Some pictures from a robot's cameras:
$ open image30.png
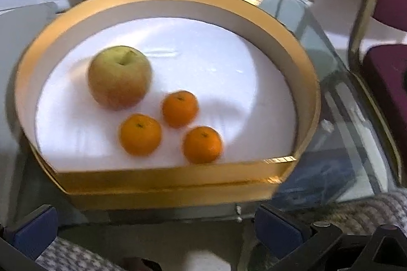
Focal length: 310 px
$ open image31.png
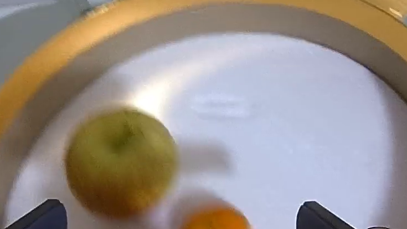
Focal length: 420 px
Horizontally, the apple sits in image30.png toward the left.
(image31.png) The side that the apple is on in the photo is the left.
